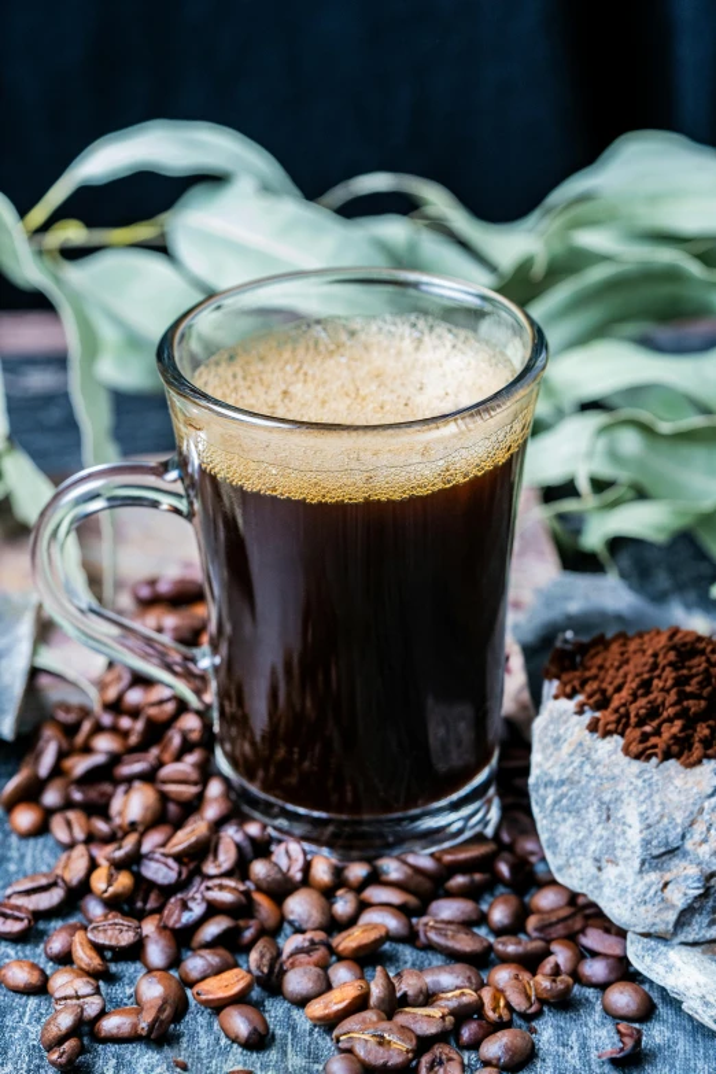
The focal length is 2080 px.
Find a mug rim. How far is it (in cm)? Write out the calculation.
Pixel: (357, 276)
Endpoints: (157, 355), (546, 342)
Size in pixels = √((546 − 157)² + (355 − 342)²) = 389 px
Physical size ≈ 6.7 cm
Depth = focal length × physical size / size in pixels = 2080 × 6.7 / 389 = 35.8 cm
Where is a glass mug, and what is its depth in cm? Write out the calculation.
Pixel: (333, 557)
Endpoints: (325, 273), (342, 853)
Size in pixels = √((342 − 325)² + (853 − 273)²) = 580 px
Physical size ≈ 10.1 cm
Depth = focal length × physical size / size in pixels = 2080 × 10.1 / 580 = 36.2 cm
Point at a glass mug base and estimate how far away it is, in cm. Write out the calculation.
Pixel: (377, 827)
Endpoints: (240, 805), (498, 822)
Size in pixels = √((498 − 240)² + (822 − 805)²) = 259 px
Physical size ≈ 4.7 cm
Depth = focal length × physical size / size in pixels = 2080 × 4.7 / 259 = 37.7 cm
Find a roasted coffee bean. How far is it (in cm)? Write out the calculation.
Pixel: (454, 940)
Endpoints: (420, 927), (488, 952)
Size in pixels = √((488 − 420)² + (952 − 927)²) = 72 px
Physical size ≈ 1.3 cm
Depth = focal length × physical size / size in pixels = 2080 × 1.3 / 72 = 37.6 cm
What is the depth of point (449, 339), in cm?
38.2
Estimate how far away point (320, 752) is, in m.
0.366
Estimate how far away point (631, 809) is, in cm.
35.0
